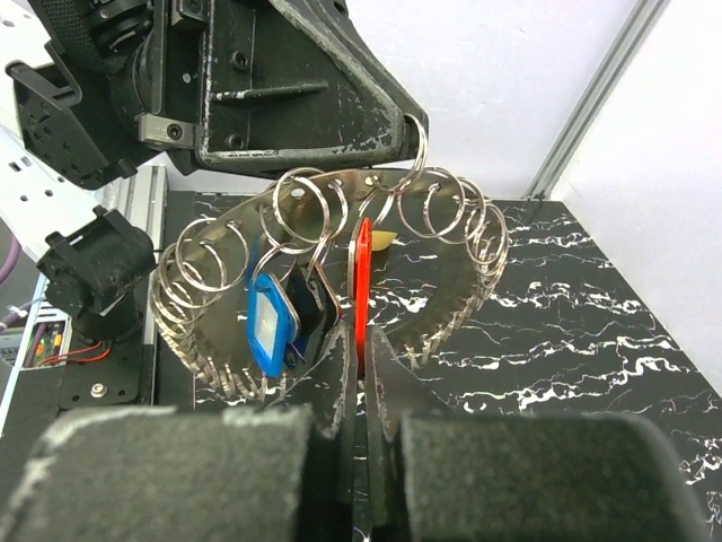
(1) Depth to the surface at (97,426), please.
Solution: 0.034 m
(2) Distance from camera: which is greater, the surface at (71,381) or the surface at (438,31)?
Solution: The surface at (438,31)
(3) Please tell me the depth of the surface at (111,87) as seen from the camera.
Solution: 0.246 m
